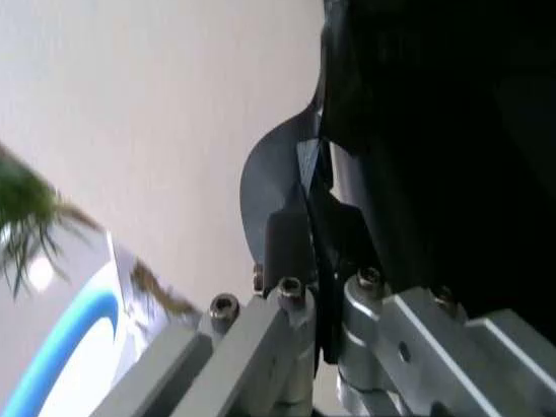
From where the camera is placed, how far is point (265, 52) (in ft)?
1.033

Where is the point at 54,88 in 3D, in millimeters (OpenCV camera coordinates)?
(-325, -130, 466)

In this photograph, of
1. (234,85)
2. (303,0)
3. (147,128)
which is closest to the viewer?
(303,0)

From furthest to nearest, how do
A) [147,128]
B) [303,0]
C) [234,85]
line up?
[147,128], [234,85], [303,0]

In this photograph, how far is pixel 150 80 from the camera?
0.410 m

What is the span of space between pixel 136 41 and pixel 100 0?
0.052 metres

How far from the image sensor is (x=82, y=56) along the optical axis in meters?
0.436

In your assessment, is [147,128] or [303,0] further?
[147,128]

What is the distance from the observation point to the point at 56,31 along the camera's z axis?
41.7 cm

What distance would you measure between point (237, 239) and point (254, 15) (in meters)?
0.258

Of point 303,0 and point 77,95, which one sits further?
point 77,95

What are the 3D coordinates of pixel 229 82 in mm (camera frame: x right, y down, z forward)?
(-53, -102, 353)

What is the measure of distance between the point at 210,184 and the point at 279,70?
7.31 inches

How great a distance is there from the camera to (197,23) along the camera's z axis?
33.3 centimetres

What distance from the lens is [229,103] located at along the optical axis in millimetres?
369

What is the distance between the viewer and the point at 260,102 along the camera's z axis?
0.348 meters

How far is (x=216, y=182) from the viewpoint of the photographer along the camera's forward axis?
450mm

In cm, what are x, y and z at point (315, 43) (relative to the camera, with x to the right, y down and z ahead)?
(3.2, -10.9, 28.8)

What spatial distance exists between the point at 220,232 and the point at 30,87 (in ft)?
1.026

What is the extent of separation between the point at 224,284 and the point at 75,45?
0.350 metres

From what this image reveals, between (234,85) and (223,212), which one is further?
(223,212)

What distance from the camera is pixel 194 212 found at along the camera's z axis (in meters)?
0.513

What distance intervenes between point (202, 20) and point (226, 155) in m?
0.126
